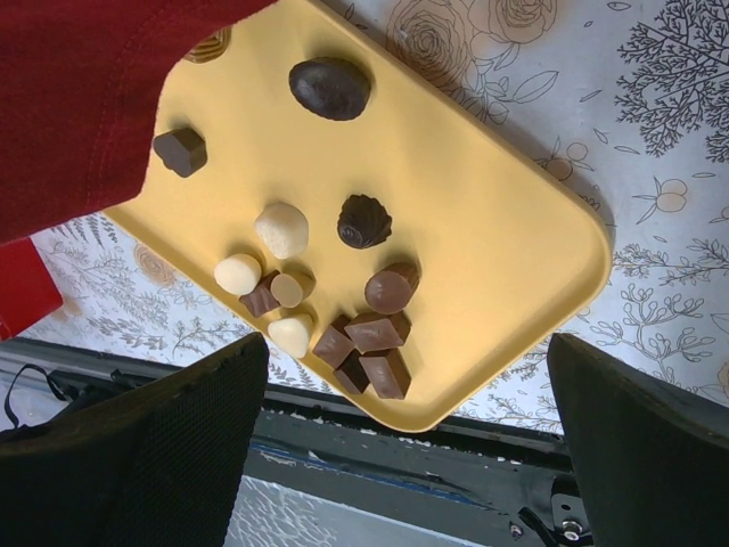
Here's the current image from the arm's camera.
**Question:** How far back from the lens is pixel 693,442 in meters? Round it.
**Answer:** That's 0.07 metres.

**Question:** How far away from the viewer does pixel 639,226 sit in meters? Round it.
**Answer:** Somewhere near 0.20 metres.

**Question:** dist pixel 155,146 to pixel 312,45 in meters? Round it.
**Answer:** Somewhere around 0.12 metres.

**Question:** Can you see whether pixel 66,450 or pixel 312,45 is farther from the camera?
**Answer:** Pixel 312,45 is farther.

**Question:** Pixel 292,465 and pixel 155,146: which of them is farther from the lens?
**Answer:** Pixel 292,465, I'd say.

**Question:** Could you estimate how far pixel 283,435 is from the camera in meters? Round it.
**Answer:** The camera is 0.47 metres from pixel 283,435.

**Question:** I'm wondering how far pixel 639,226 is from pixel 66,450. [meters] Round it.
**Answer:** Around 0.21 metres, point to point.

